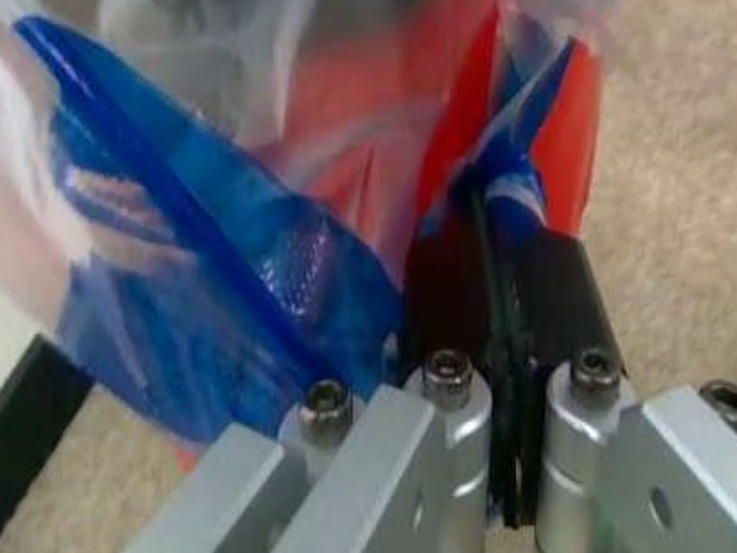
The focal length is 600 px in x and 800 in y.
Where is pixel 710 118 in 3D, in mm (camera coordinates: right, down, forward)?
(211, -72, 343)

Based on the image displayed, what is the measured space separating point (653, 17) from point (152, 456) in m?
0.417

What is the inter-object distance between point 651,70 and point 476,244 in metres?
0.326

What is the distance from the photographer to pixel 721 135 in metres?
0.336

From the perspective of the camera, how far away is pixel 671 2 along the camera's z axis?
39.9 cm

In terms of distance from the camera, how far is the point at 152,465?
420 mm

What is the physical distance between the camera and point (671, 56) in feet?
1.241

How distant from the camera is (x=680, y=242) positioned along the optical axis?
31.7cm

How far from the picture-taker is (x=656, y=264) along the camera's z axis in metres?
0.317

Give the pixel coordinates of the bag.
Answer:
[196, 308]

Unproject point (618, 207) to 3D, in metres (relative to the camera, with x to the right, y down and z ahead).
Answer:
(0.151, -0.031, 0.345)

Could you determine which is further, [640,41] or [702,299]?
[640,41]

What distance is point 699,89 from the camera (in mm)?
358

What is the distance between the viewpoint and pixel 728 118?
0.338 meters

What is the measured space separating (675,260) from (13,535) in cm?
44.8

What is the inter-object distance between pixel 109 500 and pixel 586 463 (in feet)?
1.317

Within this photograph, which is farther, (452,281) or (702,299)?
(702,299)
